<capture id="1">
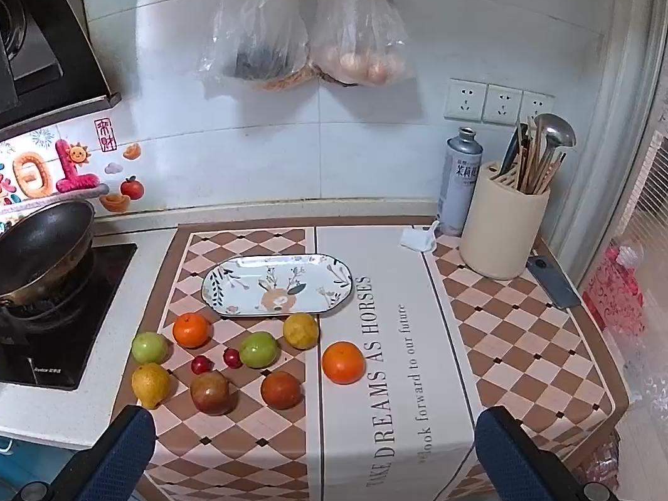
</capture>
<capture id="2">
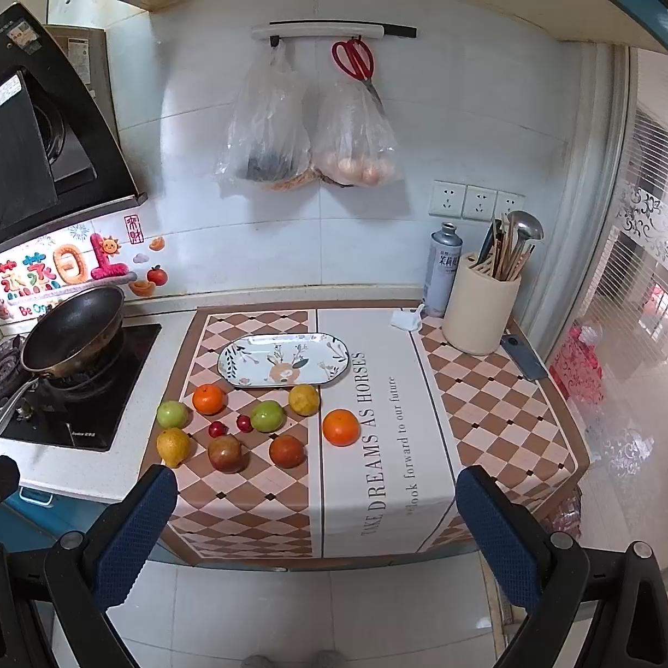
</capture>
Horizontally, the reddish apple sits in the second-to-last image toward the left.
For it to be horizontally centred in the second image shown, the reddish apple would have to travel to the right.
